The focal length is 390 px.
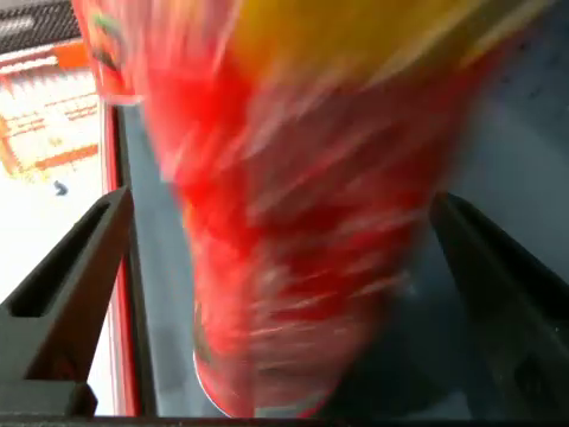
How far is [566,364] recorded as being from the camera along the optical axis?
72 mm

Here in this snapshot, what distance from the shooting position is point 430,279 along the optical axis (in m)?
0.216

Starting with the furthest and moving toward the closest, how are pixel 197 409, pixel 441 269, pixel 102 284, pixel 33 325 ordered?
pixel 441 269, pixel 197 409, pixel 102 284, pixel 33 325

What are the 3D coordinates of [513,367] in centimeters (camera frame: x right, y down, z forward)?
(4.9, 3.3, 8.6)

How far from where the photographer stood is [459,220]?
106mm

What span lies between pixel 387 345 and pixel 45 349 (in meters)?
0.161

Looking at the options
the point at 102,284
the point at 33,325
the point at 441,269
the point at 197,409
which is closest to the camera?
the point at 33,325

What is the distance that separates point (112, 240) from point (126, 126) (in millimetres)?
209

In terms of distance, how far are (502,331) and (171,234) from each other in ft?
0.577

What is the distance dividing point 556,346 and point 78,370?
0.096m

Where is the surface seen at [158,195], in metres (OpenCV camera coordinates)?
(-0.080, -0.012, 0.241)

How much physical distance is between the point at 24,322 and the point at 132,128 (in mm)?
236

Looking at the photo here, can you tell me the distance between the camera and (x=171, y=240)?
219 millimetres

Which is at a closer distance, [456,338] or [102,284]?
[102,284]

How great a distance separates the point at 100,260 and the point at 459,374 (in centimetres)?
17.0

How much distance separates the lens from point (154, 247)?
0.216 metres

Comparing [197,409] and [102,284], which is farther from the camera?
[197,409]

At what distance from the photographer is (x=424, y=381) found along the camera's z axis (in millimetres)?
184

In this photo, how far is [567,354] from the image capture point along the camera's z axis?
0.237ft

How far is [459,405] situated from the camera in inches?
7.01

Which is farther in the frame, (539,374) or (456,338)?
(456,338)

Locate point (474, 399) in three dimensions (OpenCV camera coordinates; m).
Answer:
(0.085, 0.083, 0.179)

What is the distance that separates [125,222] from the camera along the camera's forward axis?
112 millimetres
